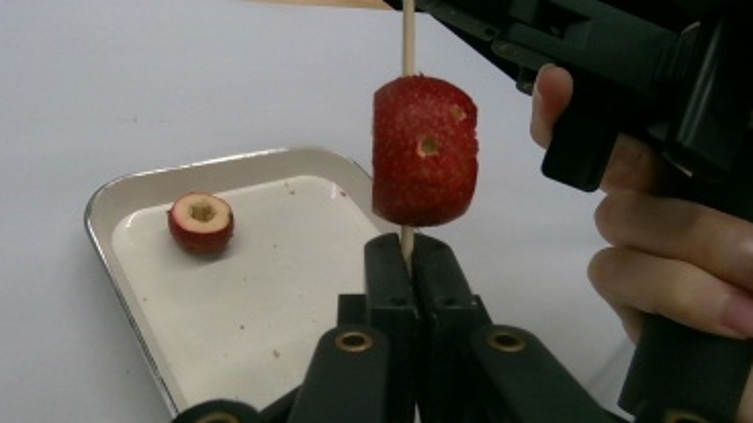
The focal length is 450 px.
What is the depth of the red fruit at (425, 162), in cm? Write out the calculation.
Real size ≈ 2.9 cm
Edges: (425, 76), (425, 225)
Size in pixels = 225 - 76 = 149 px
Depth = focal length · real size / size in pixels = 450 · 2.9 / 149 = 8.8 cm
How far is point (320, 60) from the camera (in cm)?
39.8
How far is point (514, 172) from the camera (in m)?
0.371
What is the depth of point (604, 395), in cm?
23.6
